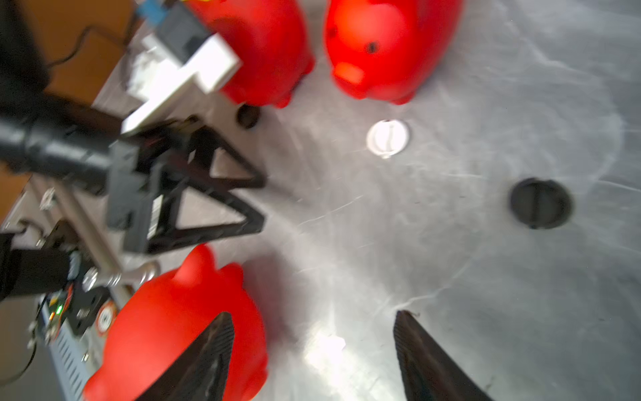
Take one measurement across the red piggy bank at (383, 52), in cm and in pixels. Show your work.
True span ≈ 9.2 cm
Opposite edges: (327, 52), (444, 52)
Apparent span = 444 - 327 = 117 px
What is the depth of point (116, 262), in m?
0.33
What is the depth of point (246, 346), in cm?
17.2
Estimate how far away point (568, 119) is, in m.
0.18
